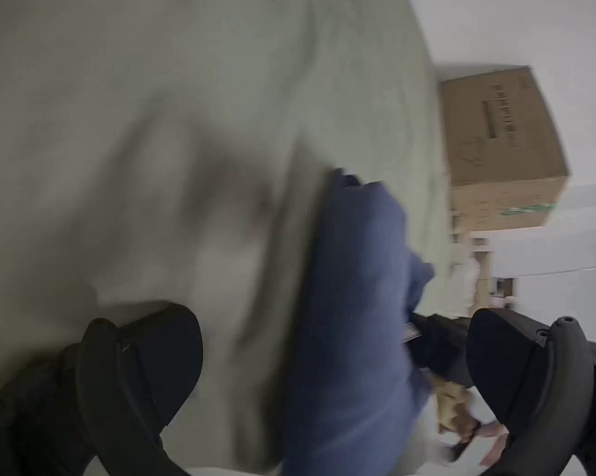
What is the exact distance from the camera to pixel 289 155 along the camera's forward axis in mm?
131

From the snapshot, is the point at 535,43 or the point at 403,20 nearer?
the point at 403,20

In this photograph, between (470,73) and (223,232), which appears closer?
(223,232)

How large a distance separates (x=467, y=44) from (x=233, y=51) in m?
1.20

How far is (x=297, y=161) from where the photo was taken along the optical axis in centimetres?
13.7

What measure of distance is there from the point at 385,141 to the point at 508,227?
1.23 m

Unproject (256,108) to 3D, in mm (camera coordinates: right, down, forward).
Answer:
(-21, -59, 110)

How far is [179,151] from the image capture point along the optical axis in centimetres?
8.4

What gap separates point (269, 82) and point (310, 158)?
0.05 metres

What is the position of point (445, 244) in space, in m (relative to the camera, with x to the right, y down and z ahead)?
(0.470, 0.036, 0.750)

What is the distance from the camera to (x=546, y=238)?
7.132 ft

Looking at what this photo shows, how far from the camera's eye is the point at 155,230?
3.15 inches

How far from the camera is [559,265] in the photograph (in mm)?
2015

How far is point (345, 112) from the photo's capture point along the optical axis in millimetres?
179

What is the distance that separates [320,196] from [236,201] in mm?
65

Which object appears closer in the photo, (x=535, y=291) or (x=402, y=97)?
(x=402, y=97)

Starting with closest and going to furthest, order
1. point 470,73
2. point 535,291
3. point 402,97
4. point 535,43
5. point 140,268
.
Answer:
point 140,268 < point 402,97 < point 535,43 < point 470,73 < point 535,291

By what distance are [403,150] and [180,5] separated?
0.31m

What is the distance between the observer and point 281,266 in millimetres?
133

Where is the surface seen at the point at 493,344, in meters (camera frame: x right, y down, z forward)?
(0.061, 0.038, 0.065)

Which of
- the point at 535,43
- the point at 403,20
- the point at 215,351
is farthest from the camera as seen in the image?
the point at 535,43

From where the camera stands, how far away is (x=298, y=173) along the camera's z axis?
0.14m

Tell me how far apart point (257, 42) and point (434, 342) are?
275 millimetres
